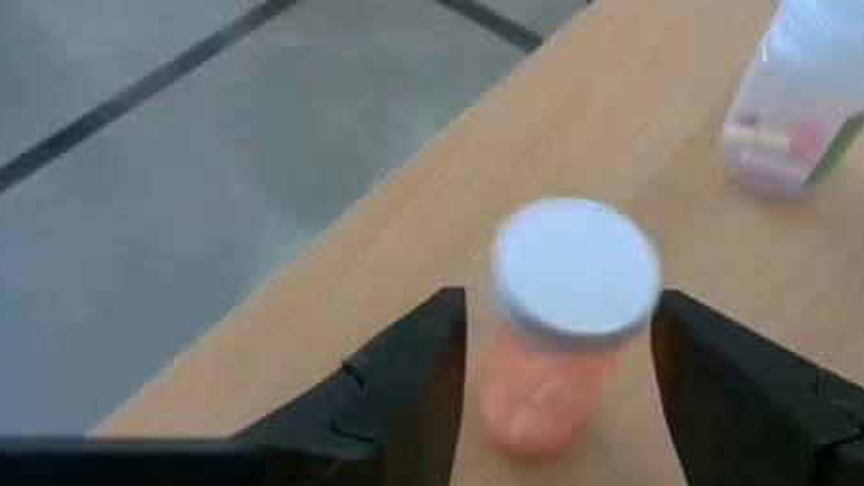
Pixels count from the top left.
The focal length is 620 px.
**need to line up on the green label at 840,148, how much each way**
Translate 0.077 m to the right and 0.015 m up.

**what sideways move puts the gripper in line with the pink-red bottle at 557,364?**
Just about 0.003 m to the left.

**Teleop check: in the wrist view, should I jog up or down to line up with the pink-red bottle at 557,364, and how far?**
Just 0.002 m down.

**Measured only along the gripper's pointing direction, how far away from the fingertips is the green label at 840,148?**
Something like 0.065 m.

